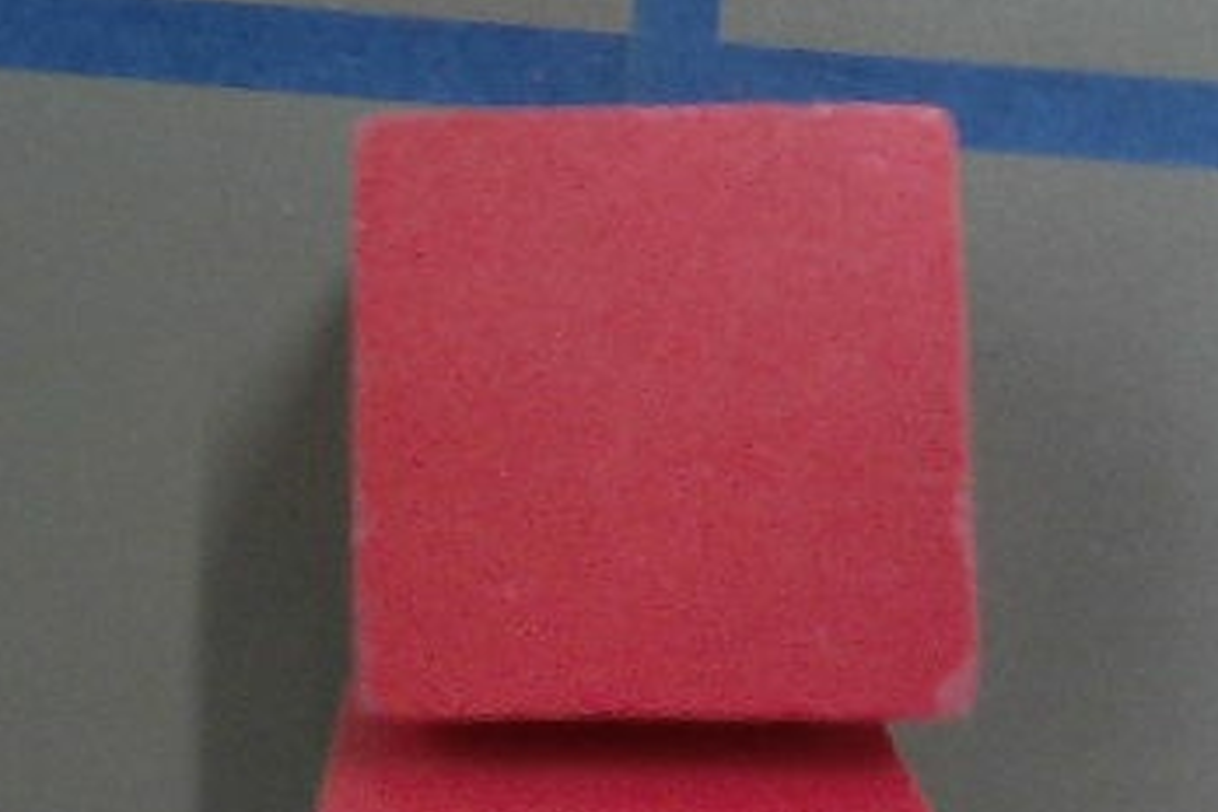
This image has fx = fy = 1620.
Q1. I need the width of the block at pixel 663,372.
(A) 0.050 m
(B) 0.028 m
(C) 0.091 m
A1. A

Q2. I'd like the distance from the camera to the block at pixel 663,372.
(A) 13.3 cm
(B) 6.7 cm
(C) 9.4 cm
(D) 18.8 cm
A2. A

